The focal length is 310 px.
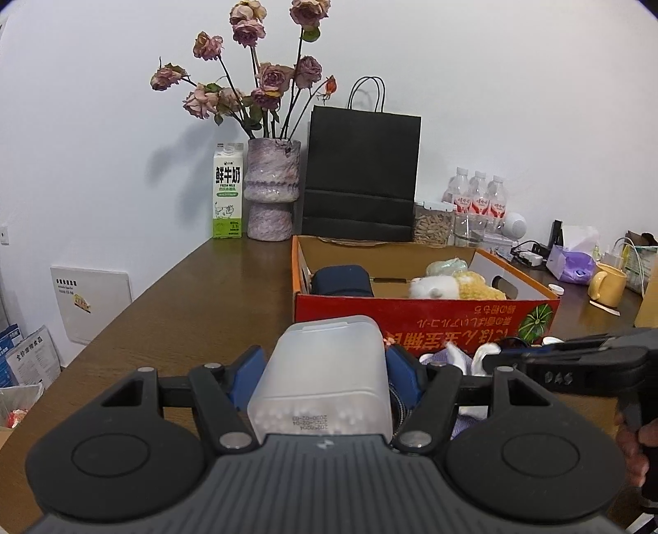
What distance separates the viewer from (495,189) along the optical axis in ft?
2.50

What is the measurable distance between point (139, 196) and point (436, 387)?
3.137 feet

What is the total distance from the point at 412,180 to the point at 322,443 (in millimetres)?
691

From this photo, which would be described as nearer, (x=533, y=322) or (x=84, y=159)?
(x=533, y=322)

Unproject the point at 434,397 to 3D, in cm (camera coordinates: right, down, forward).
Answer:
(3.1, 3.5, 8.0)

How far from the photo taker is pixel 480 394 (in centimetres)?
8.9

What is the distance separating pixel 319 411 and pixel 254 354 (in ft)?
0.14

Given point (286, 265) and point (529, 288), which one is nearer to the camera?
point (529, 288)

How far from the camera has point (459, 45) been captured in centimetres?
63.3

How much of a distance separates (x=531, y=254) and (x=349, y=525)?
92.5 cm

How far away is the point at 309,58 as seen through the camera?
522mm

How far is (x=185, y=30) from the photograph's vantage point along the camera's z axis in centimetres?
60.7

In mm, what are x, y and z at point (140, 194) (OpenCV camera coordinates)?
(-557, -243, 778)

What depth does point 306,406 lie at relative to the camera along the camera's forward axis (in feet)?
0.33

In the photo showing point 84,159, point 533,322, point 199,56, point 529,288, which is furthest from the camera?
point 84,159

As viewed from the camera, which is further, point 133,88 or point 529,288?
point 133,88

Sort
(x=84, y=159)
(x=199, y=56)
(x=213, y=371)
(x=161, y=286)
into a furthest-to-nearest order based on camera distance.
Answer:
(x=84, y=159) → (x=199, y=56) → (x=161, y=286) → (x=213, y=371)

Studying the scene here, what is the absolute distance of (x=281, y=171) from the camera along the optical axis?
2.161 feet

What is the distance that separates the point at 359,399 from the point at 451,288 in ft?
1.06

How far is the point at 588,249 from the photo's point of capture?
2.005 feet

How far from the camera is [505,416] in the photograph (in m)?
0.06

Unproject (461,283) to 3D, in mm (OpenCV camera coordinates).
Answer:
(182, 12, 389)

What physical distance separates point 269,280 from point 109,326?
26.1 centimetres
